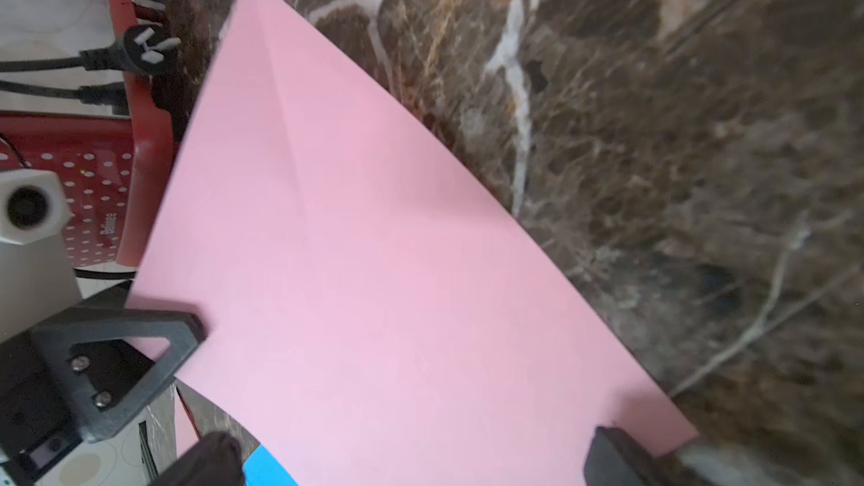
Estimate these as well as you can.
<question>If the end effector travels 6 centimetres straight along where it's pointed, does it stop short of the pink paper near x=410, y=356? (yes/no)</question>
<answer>No</answer>
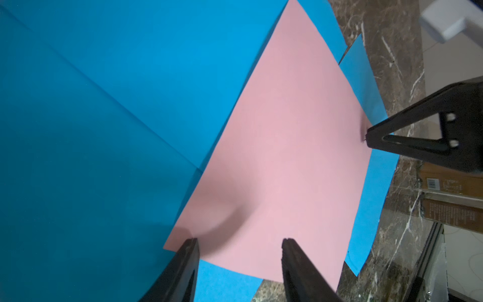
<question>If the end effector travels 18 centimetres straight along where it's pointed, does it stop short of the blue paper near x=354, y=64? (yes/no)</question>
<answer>No</answer>
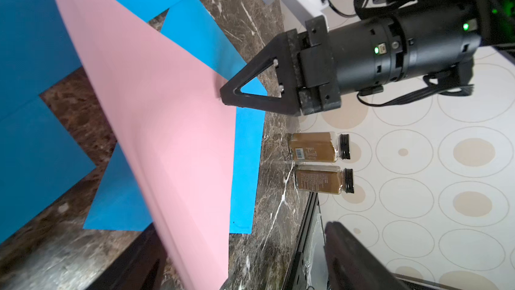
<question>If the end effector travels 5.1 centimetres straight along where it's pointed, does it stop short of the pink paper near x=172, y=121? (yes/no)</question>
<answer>Yes</answer>
